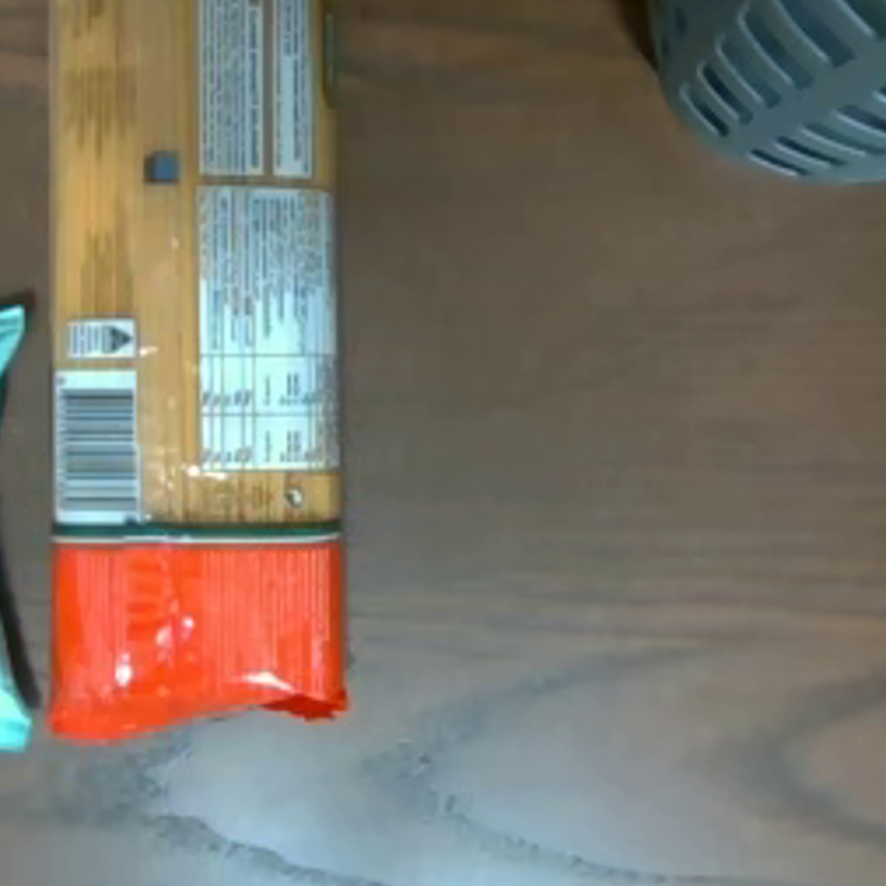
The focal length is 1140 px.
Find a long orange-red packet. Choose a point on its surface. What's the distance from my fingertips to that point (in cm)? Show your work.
Where the fingertips would meet: pixel (357, 806), depth ≈ 9.5 cm
Long orange-red packet: pixel (194, 29), depth ≈ 31.8 cm
Forward = object depth - fingertip depth = 31.8 - 9.5 = 22.3 cm
Right of the fingertips ≈ -4.8 cm
Down from the fingertips ≈ -13.8 cm
Straight-line distance = √(forward² + right² + down²) = √(22.3² + (-4.8)² + (-13.8)²) = 26.7 cm
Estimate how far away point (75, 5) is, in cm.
32.6
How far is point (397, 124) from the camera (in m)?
0.356
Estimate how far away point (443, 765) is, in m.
0.354
